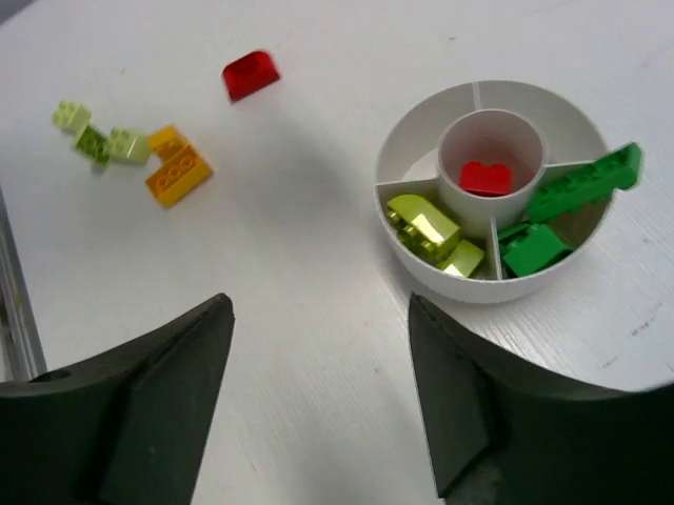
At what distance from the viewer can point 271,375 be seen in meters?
0.357

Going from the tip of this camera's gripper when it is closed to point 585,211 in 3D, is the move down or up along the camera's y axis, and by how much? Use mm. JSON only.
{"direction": "up", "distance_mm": 46}

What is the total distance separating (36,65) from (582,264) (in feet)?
2.385

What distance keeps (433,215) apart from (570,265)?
0.457ft

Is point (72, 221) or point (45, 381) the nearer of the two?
point (45, 381)

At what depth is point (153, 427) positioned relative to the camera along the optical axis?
88mm

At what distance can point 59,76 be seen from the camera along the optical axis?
55.7 centimetres

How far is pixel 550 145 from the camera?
310 mm

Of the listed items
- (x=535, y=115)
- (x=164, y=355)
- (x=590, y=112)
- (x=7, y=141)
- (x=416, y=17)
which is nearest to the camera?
(x=164, y=355)

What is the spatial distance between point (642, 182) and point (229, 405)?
0.393 metres

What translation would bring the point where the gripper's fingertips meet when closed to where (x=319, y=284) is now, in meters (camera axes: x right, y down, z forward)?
(-0.010, 0.007, 0.223)

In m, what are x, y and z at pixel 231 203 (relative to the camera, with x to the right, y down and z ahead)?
(-0.109, -0.056, 0.423)

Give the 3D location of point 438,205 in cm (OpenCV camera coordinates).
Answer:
(6.9, -3.6, 28.3)

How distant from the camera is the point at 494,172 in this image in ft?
0.884

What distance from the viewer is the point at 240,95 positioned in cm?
45.8

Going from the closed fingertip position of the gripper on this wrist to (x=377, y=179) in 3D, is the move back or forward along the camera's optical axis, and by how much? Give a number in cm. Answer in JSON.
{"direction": "forward", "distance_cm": 13.8}

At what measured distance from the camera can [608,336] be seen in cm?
30.4

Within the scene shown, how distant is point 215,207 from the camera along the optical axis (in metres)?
0.426

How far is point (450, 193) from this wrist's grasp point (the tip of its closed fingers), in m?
0.141

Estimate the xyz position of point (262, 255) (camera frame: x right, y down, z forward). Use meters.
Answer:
(-0.071, -0.003, 0.395)

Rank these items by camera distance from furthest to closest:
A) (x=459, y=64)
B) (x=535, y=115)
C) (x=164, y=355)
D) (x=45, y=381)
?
(x=459, y=64)
(x=535, y=115)
(x=164, y=355)
(x=45, y=381)

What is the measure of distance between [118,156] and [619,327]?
1.688ft

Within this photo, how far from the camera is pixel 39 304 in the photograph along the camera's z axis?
0.445m

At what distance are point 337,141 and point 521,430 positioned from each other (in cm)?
38.2

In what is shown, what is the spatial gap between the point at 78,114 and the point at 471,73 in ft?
1.504

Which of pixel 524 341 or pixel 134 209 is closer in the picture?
pixel 524 341

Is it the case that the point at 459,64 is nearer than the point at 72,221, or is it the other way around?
the point at 459,64
